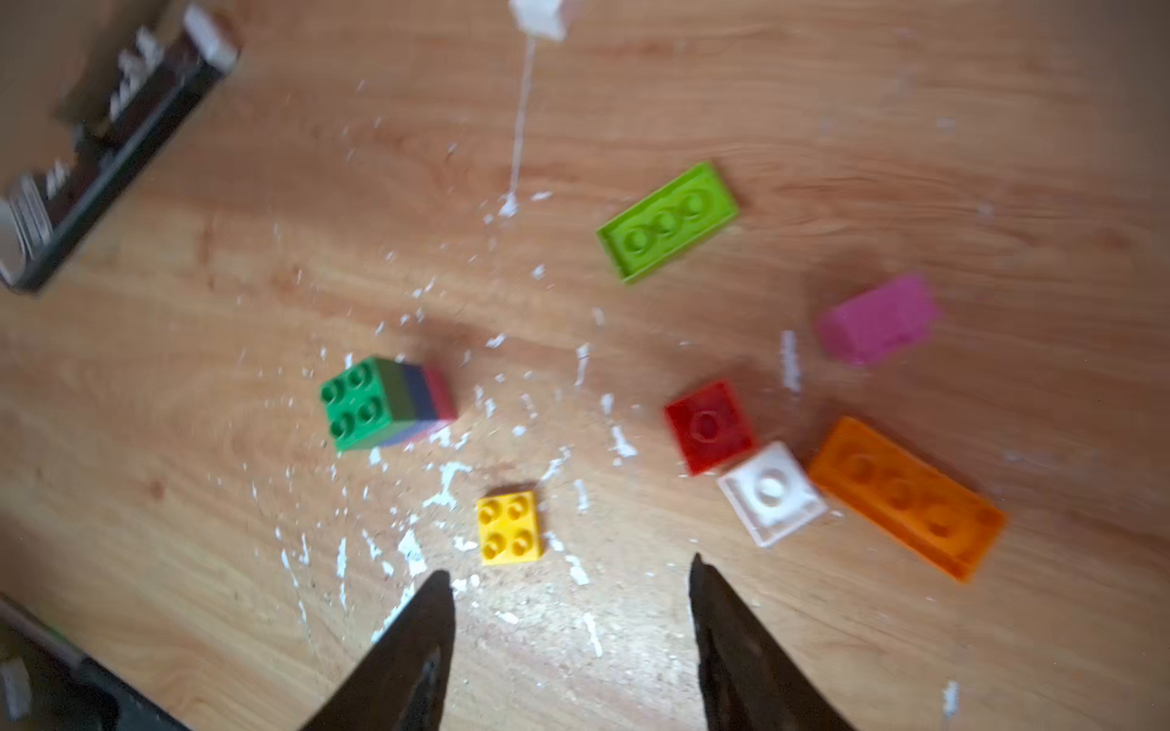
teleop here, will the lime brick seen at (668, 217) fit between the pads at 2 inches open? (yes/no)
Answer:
yes
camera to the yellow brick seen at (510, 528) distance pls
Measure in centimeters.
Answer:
21.2 centimeters or so.
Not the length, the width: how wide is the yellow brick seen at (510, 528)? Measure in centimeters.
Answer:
Approximately 3.4 centimeters.
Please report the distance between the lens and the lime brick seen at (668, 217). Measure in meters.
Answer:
Estimated at 0.214 meters.
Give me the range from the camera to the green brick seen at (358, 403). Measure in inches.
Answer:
Close to 7.4 inches.
